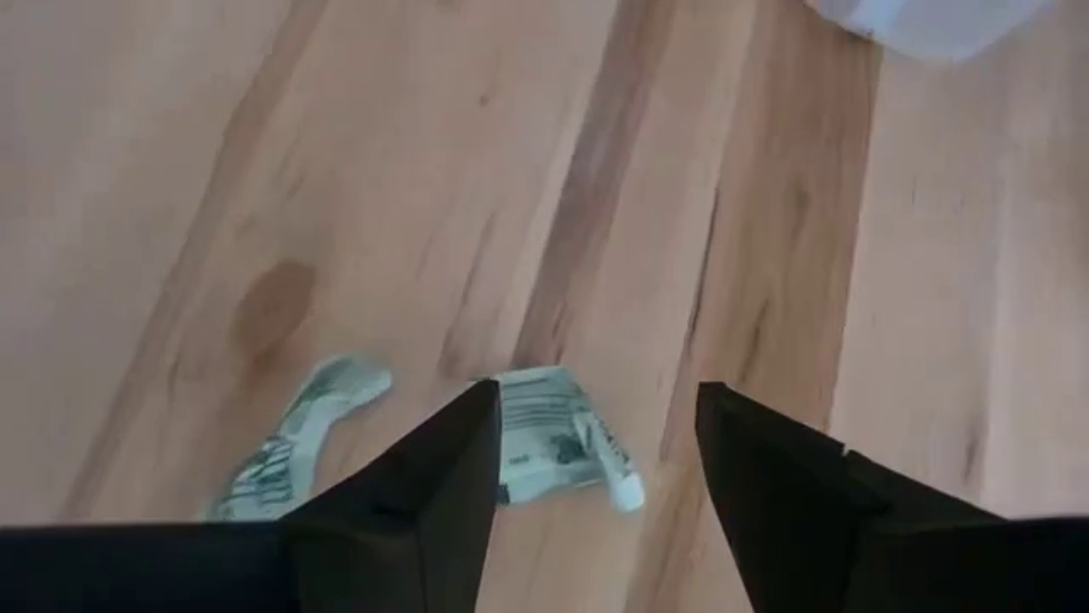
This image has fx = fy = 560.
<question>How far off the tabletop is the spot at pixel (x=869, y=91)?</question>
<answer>0.0 centimeters</answer>
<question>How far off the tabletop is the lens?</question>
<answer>15.0 centimeters</answer>
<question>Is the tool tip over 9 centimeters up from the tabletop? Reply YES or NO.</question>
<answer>NO</answer>
